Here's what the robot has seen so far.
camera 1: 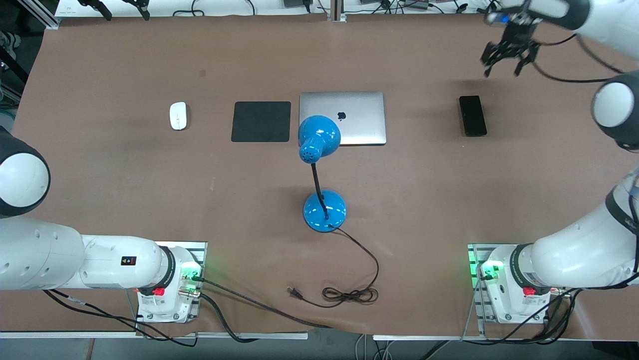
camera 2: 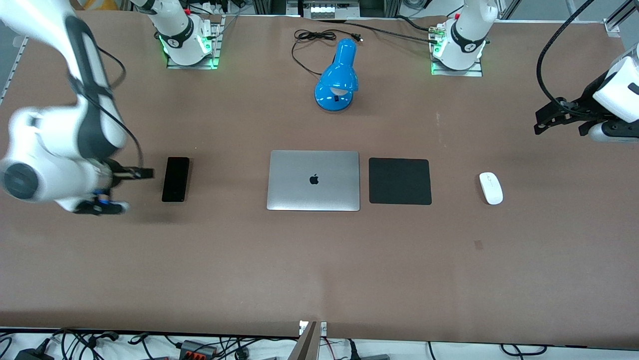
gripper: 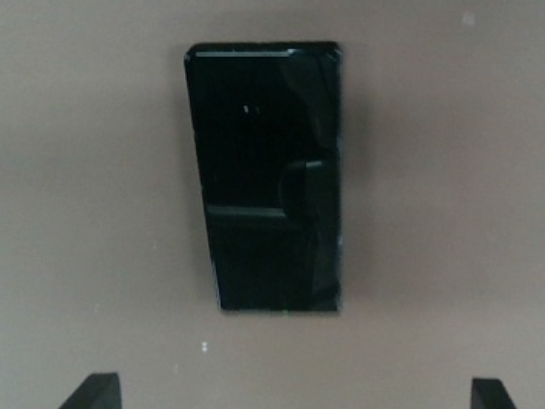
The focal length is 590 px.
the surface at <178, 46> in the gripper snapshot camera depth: 0.280 m.
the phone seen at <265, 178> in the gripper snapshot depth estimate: 0.302 m.
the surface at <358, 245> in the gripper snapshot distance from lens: 0.333 m.
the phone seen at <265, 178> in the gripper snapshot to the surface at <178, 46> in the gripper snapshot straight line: 0.076 m.
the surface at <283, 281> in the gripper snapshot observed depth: 0.338 m.
